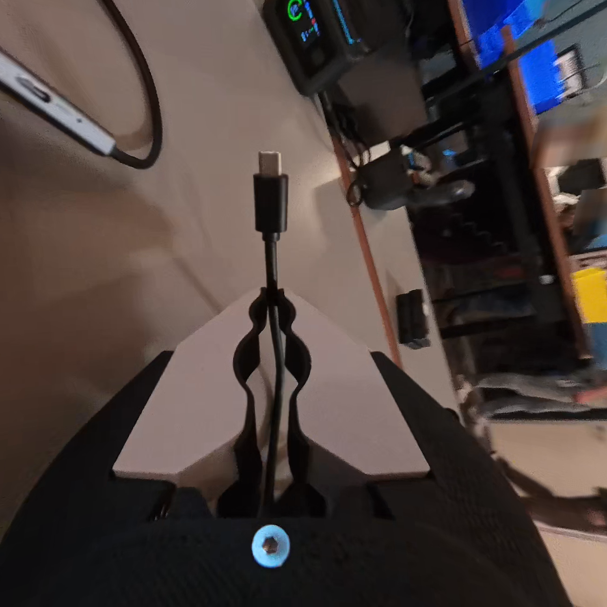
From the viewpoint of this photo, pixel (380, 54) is 39.1cm away.
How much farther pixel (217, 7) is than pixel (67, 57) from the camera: 9.4cm.
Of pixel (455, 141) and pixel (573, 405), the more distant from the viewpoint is pixel (455, 141).
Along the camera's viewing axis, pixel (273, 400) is 18.8cm out.
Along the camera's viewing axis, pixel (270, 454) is 17.2cm out.
